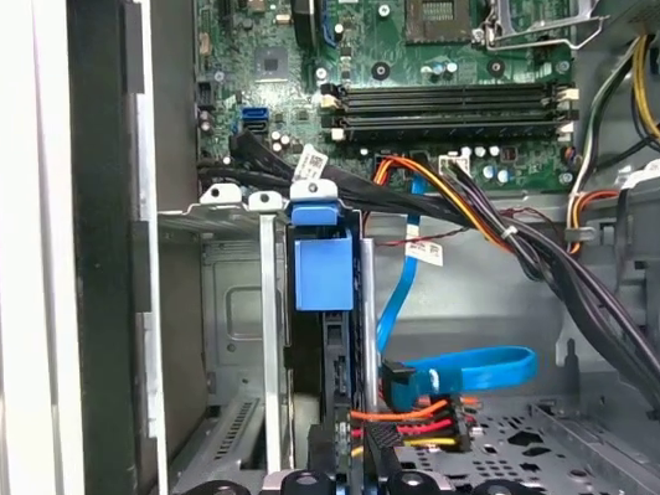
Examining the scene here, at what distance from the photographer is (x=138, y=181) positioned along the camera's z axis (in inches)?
6.73

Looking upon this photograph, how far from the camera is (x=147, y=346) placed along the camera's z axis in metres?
0.171

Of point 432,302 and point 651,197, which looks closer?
point 651,197

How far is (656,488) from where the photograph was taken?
0.216 meters

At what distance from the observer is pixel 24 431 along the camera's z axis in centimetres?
33.8

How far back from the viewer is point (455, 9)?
324 mm

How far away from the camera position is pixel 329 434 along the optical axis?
151mm

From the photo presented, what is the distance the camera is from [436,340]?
340 millimetres

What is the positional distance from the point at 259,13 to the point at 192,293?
187 mm

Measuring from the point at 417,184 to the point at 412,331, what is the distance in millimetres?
109

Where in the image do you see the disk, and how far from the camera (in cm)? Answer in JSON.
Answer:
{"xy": [324, 365], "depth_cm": 18.7}

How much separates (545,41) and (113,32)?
26.3 cm

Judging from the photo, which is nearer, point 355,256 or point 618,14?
point 355,256

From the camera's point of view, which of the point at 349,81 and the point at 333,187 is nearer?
the point at 333,187

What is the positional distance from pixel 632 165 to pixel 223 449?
313 millimetres

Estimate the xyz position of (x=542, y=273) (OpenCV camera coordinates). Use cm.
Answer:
(11.2, 1.4, 26.0)

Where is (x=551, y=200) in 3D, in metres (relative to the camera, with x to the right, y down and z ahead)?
(0.147, -0.031, 0.331)

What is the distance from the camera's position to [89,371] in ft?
0.537
